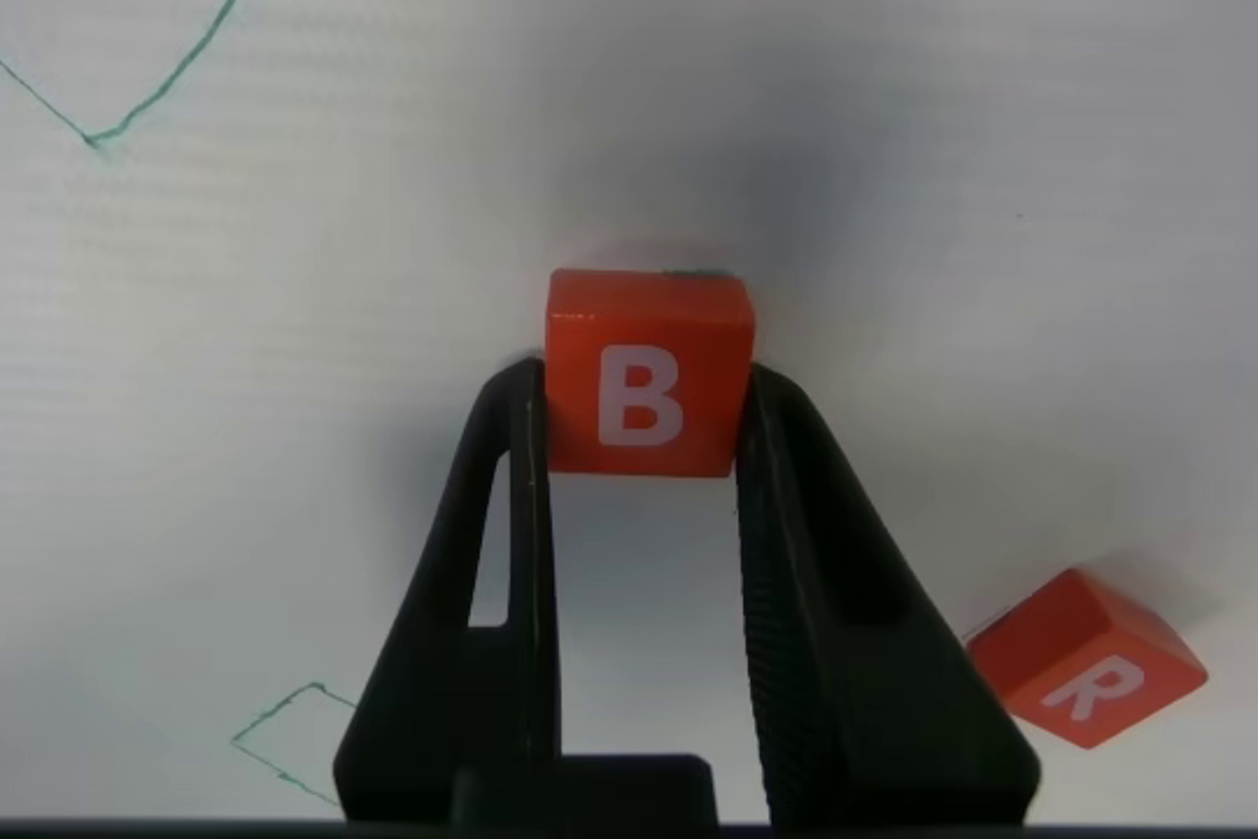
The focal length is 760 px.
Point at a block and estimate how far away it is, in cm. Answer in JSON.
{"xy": [648, 339], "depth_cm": 10.9}
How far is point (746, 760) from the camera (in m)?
0.19
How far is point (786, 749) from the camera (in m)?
0.08
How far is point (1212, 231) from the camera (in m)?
0.11
